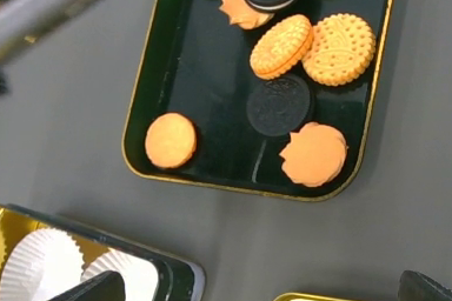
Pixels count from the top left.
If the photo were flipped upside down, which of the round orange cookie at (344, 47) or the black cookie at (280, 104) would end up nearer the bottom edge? The round orange cookie.
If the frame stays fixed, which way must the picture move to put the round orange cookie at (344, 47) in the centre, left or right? Left.
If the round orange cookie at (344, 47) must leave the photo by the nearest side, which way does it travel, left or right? Right.
